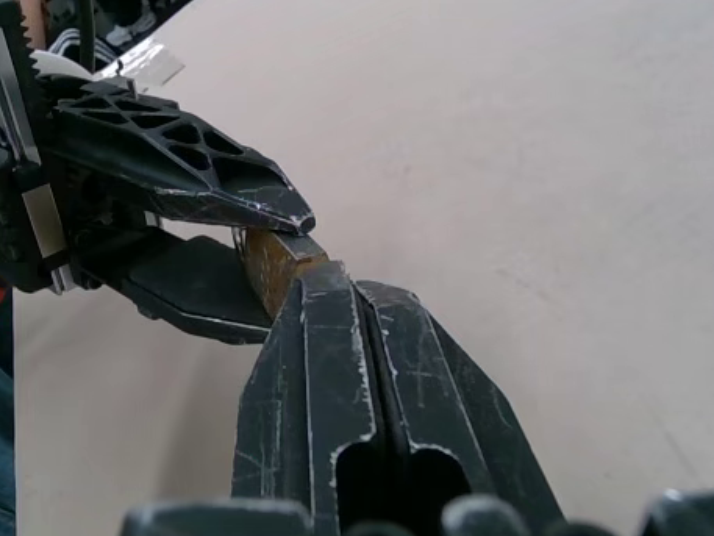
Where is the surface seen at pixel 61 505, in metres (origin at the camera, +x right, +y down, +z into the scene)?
(-0.117, 0.095, 0.234)

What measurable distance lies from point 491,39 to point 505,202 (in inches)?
4.90

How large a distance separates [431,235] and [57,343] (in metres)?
0.20

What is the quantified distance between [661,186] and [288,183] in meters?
0.15

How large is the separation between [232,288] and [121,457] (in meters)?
0.14

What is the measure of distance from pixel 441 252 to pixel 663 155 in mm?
88

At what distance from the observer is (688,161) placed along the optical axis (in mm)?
228

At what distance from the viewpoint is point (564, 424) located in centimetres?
18.4

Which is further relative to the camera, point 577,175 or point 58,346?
point 58,346

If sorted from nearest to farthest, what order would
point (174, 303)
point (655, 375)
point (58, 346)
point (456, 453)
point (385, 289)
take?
point (456, 453) → point (385, 289) → point (174, 303) → point (655, 375) → point (58, 346)

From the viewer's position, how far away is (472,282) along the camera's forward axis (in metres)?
0.23

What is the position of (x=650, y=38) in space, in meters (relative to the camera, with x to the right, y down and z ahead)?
(0.130, -0.102, 0.280)

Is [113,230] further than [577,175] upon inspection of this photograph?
No

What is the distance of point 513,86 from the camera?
297 millimetres

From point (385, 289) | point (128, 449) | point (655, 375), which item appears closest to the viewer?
point (385, 289)

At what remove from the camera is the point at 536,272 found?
22.2cm

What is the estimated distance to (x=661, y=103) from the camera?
9.88 inches

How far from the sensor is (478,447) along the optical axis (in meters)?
0.06

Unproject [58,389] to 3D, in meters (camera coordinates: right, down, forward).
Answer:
(-0.142, 0.058, 0.282)

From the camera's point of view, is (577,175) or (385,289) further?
(577,175)

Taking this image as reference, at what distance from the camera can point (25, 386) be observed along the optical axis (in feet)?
0.96

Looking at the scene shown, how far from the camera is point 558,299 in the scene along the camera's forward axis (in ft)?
0.70
